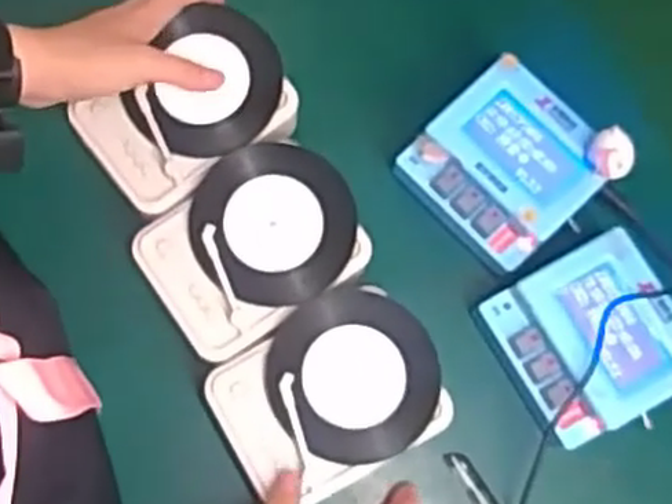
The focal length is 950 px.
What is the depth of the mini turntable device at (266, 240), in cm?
58.9
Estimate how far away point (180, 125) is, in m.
0.59
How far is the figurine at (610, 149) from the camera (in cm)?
57.5
